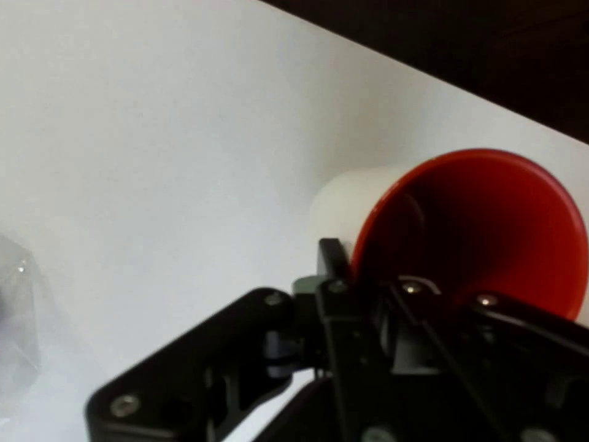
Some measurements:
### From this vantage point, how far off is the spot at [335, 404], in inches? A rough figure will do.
About 3 in from the camera.

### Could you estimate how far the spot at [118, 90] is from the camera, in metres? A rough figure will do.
0.24 m or so.

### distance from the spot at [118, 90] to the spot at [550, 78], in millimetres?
Around 946 mm.

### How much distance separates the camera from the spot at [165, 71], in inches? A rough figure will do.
It's 10 in away.

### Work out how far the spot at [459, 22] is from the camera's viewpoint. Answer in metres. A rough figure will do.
It's roughly 1.18 m from the lens.

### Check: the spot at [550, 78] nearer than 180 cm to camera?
yep

